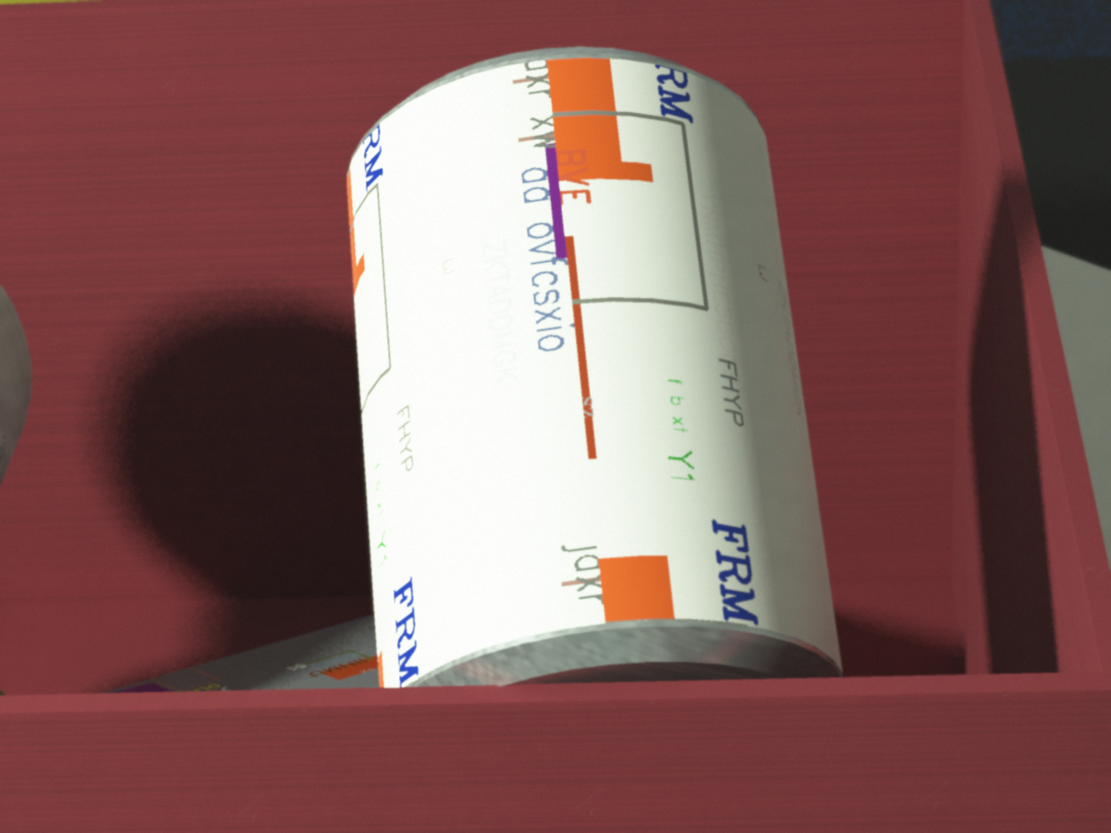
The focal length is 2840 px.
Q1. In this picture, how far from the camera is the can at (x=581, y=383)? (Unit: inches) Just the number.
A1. 17.2

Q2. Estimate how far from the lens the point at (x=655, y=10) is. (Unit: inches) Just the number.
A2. 25.2

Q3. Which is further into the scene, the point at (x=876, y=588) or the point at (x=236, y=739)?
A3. point at (x=876, y=588)

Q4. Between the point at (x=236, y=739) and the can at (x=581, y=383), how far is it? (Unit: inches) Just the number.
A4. 3.0

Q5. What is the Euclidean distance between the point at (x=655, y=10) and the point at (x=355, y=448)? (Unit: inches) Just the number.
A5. 5.5

